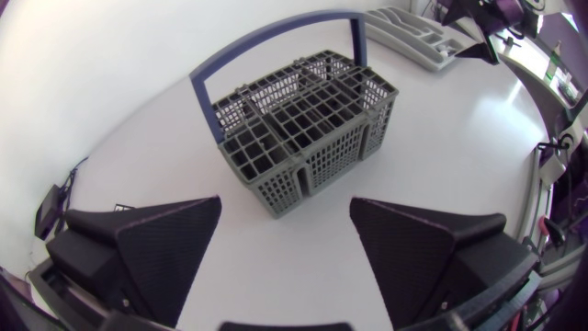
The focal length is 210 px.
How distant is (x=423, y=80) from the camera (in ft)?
1.336

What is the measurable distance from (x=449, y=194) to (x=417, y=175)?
0.068 m

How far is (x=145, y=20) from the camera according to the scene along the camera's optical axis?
0.408 m

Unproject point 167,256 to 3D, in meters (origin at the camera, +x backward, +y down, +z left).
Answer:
(-0.056, 0.036, 0.040)

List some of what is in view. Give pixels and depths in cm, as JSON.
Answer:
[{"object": "tray", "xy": [414, 33], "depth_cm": 49.5}]

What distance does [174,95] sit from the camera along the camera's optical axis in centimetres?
54.9

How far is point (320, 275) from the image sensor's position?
23.2 cm

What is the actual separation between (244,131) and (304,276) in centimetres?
19.7

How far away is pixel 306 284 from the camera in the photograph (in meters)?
0.227

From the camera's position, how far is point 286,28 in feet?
0.572

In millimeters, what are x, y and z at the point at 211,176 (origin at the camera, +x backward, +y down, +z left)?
(-352, 48, 131)

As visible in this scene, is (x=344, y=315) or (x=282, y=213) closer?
(x=344, y=315)

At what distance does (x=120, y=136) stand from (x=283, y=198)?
22.52 inches

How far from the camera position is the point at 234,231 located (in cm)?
28.7

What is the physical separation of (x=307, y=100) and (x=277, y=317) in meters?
0.279

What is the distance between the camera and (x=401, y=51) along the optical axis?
46.7cm

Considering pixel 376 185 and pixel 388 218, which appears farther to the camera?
pixel 376 185

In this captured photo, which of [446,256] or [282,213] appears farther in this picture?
[282,213]
